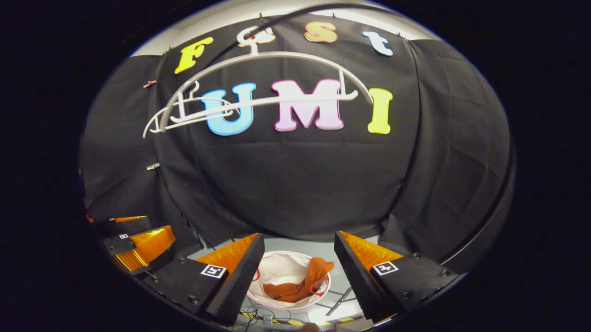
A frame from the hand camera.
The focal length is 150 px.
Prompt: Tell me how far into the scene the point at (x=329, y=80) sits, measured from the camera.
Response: 23.9 in

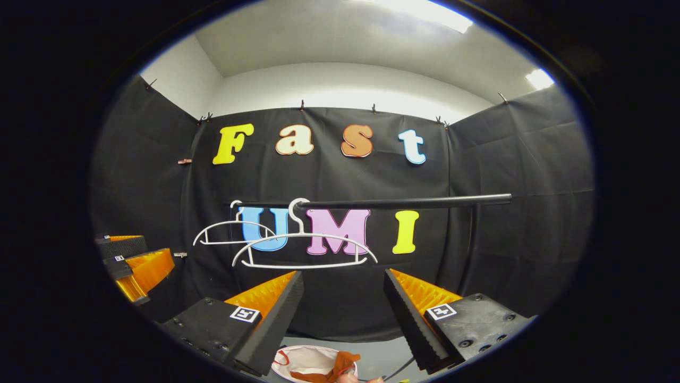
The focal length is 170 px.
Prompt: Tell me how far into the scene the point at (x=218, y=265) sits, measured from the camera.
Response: 30.5 in

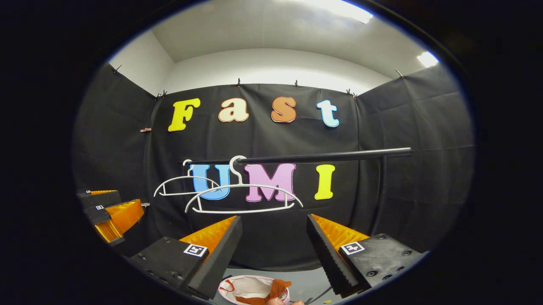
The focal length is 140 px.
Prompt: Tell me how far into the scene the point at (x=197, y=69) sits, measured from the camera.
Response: 45.1 in

